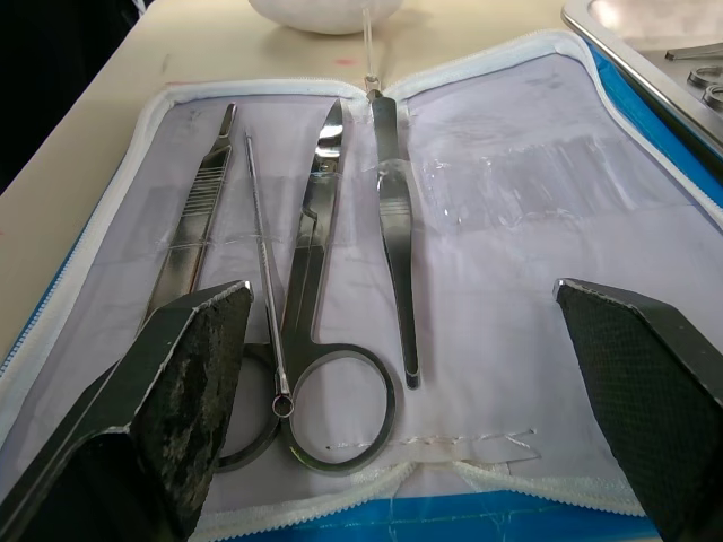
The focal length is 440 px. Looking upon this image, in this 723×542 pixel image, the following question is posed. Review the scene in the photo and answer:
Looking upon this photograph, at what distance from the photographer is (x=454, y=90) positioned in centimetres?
17.1

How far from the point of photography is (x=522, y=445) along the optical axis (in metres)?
0.08

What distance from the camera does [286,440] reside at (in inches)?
3.42

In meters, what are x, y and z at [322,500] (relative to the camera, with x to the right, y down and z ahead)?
(-0.007, 0.043, 0.079)

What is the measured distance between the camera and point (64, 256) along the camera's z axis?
127 millimetres

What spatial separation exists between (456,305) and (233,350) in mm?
51

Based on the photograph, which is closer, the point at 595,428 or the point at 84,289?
the point at 595,428

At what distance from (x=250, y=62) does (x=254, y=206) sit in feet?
0.41

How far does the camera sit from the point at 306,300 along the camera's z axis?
10.7cm

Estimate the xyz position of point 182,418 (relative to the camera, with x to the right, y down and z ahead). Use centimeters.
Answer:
(-2.6, 2.2, 6.4)

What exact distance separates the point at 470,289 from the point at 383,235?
0.089 ft

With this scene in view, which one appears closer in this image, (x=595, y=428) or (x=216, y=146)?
(x=595, y=428)

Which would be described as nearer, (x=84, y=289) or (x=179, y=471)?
(x=179, y=471)

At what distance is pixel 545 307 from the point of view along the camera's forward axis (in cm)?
10.1

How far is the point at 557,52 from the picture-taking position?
7.18 inches

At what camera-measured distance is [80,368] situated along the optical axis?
10.1 cm

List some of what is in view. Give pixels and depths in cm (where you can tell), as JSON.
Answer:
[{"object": "thin probe", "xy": [269, 294], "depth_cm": 10.9}, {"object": "lining rest silver ring-handled scissors", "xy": [301, 307]}, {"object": "straight silver tweezers", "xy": [393, 259], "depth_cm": 11.3}, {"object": "ridged silver handle", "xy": [203, 215], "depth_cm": 12.8}]

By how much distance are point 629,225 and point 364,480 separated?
0.09 m
